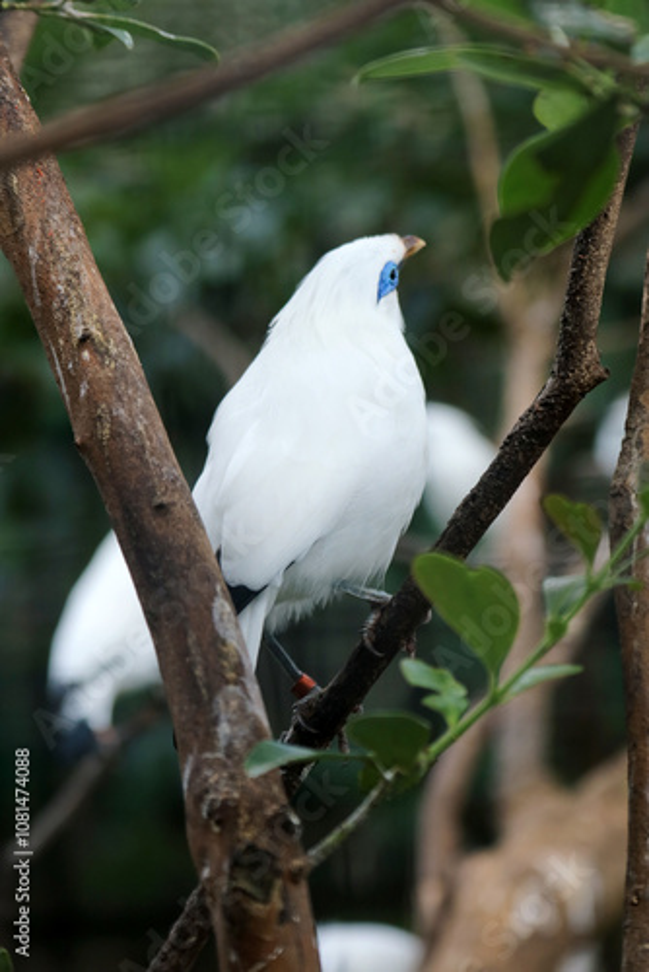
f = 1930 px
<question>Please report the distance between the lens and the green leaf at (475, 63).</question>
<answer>71.2 centimetres</answer>
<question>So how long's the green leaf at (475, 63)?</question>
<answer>7.5 centimetres</answer>
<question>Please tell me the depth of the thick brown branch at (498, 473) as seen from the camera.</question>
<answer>87.4 centimetres</answer>
